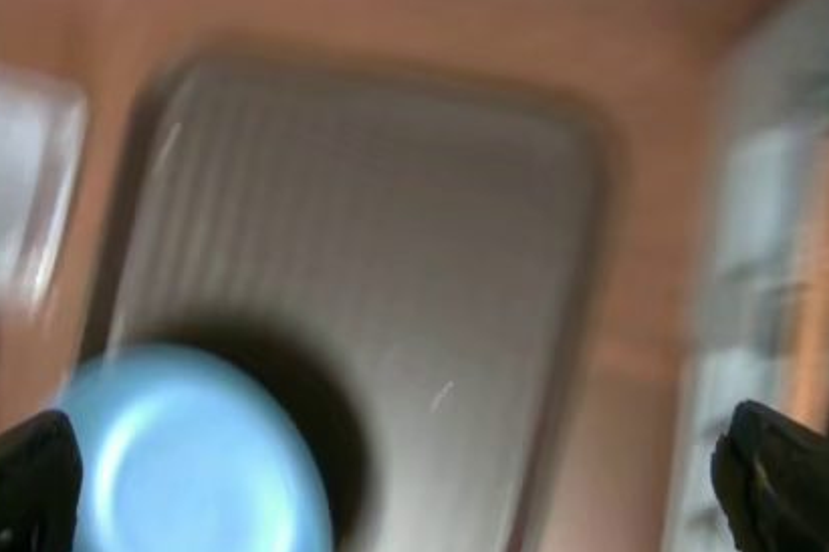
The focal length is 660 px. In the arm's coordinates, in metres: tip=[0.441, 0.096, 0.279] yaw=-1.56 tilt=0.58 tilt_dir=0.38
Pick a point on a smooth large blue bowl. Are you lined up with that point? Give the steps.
Smooth large blue bowl: pixel (202, 496)
Going straight down, the gripper lands at: (506, 342)
Offset right in the picture ≈ -0.186 m
Offset up in the picture ≈ -0.100 m
Picture right, in the arm's axes = (cos(yaw), sin(yaw)) = (cos(-1.56), sin(-1.56)) = (0.011, -1.000)
Picture up, in the arm's axes = (-sin(yaw), cos(yaw)) = (1.000, 0.011)
Move = offset right × picture right + offset up × picture up = -0.186 × (0.011, -1.000) + (-0.100) × (1.000, 0.011) = (-0.102, 0.185) m
Target = tip + move = (0.441, 0.096) + (-0.102, 0.185) = (0.339, 0.281) m
Distance to move = √((-0.102)² + 0.185²) = 0.211 m
Lined up (within 0.02 m)? 0.211 ≥ 0.02, so no
